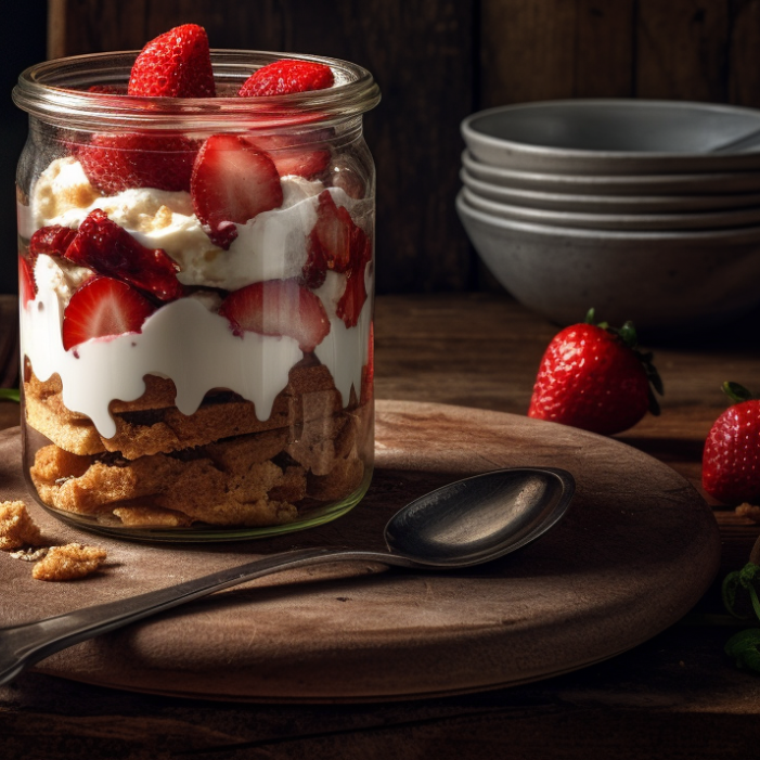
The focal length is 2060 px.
Range to the dessert in glass jar?
Answer: ~19.8 inches
How far should the jaws open to grab the whole strawberry at (595, 380)?
Answer: ~1.5 inches
What's the distance from my viewpoint to the wooden coaster at (330, 609)?
Answer: ~18.8 inches
Judging by the image, how wide do you think the dessert in glass jar is?
Answer: ~3.5 inches
